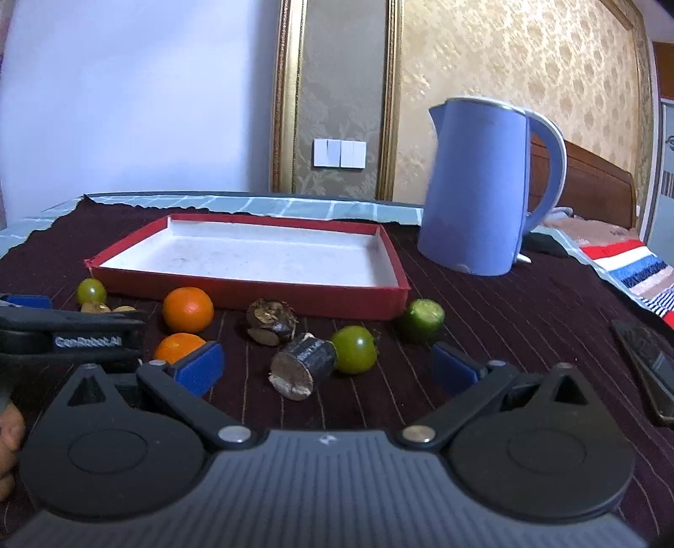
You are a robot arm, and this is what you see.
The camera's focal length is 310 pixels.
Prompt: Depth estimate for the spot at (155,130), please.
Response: around 89.9 centimetres

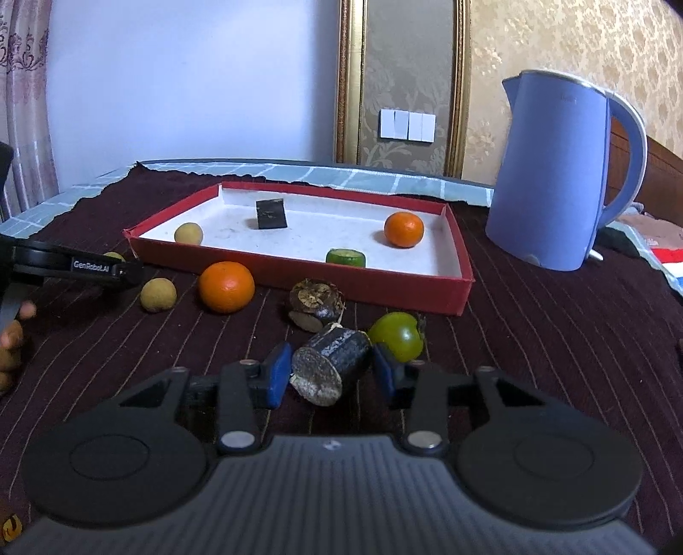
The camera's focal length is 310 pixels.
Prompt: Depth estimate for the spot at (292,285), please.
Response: around 24.9 centimetres

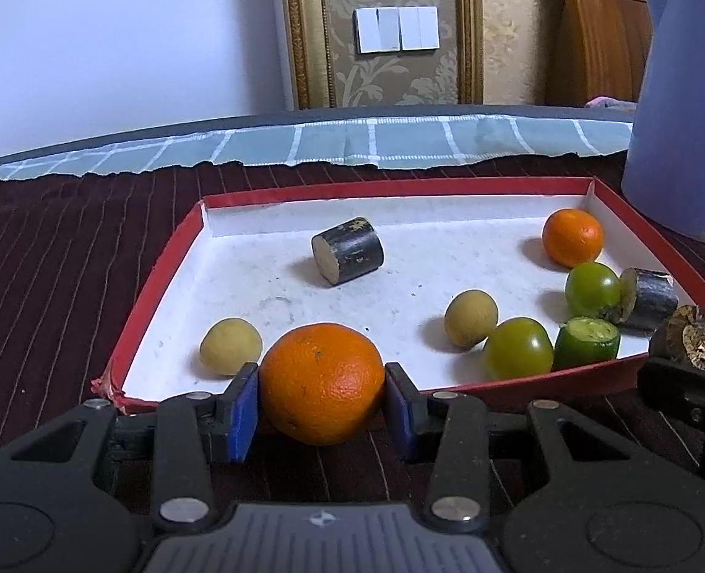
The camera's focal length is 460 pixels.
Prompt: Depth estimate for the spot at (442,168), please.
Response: around 41.9 centimetres

